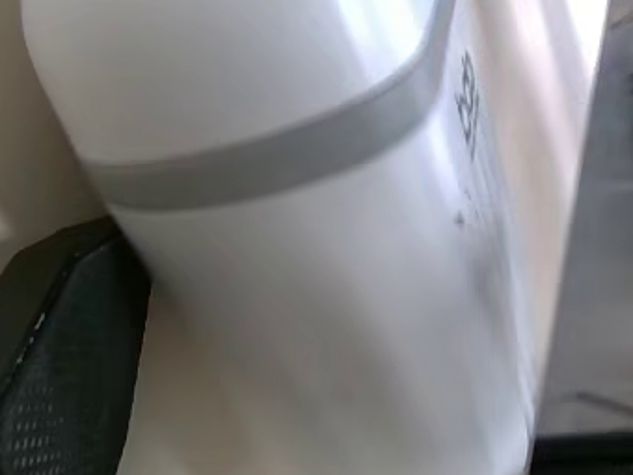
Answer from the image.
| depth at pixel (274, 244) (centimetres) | 7 |
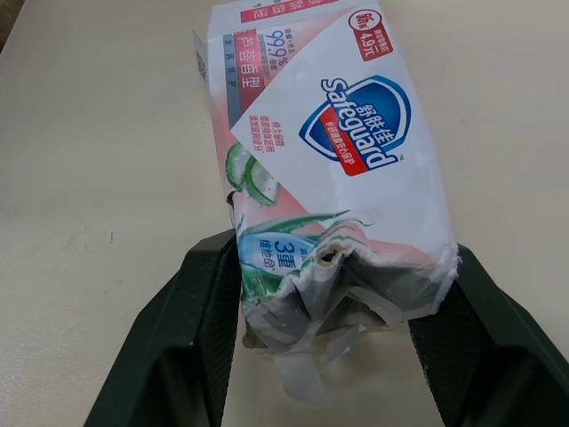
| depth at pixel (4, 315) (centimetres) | 11 |
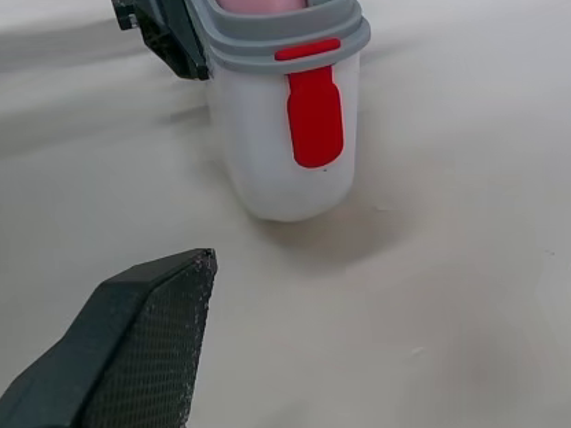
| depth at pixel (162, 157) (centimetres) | 21 |
